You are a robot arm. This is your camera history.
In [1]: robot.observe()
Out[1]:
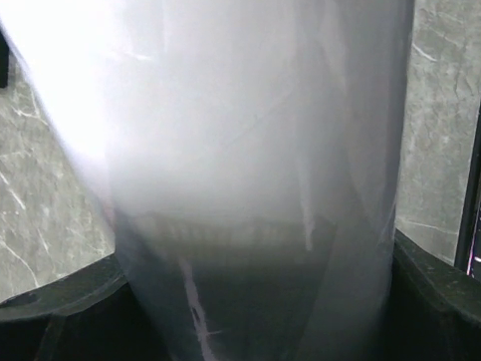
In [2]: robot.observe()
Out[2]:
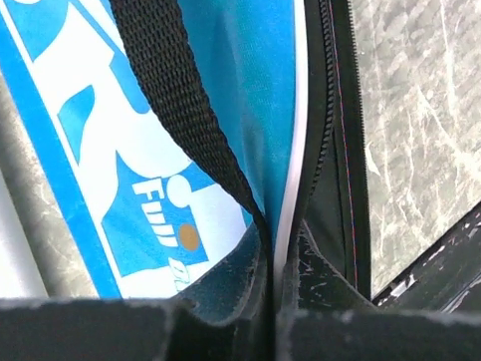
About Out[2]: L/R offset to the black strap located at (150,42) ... 36 mm left
